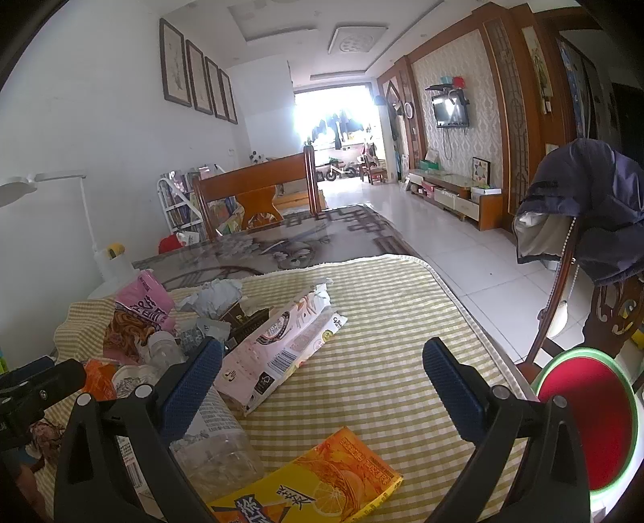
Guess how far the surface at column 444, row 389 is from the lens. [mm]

81 mm

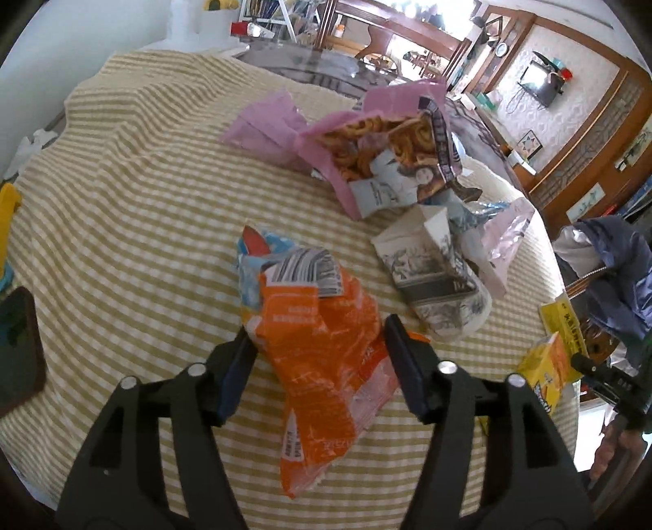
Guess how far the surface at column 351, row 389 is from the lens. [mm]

98 mm

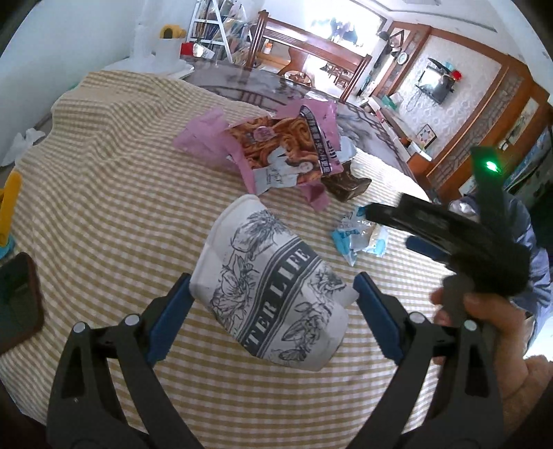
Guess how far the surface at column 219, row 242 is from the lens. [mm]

104 mm

